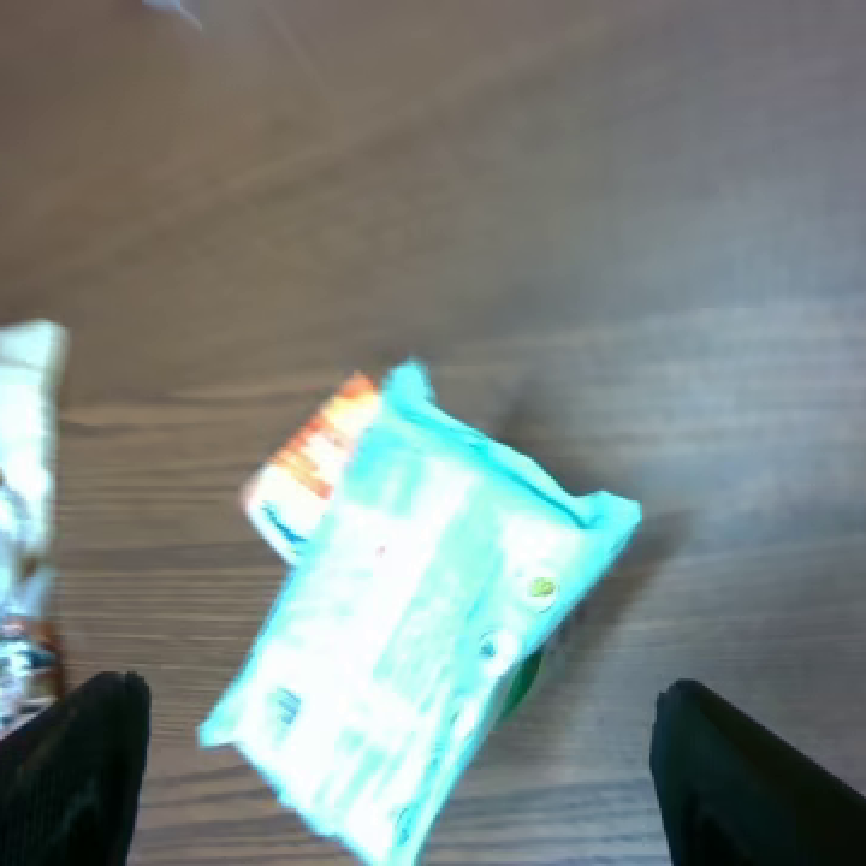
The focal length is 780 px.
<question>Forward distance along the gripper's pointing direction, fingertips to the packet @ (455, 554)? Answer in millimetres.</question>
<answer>Still 98 millimetres.</answer>
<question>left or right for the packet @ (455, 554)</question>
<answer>It's right for the packet @ (455, 554).</answer>
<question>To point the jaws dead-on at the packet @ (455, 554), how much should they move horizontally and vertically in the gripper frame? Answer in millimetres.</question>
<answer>It's 13 millimetres right and 41 millimetres down.</answer>
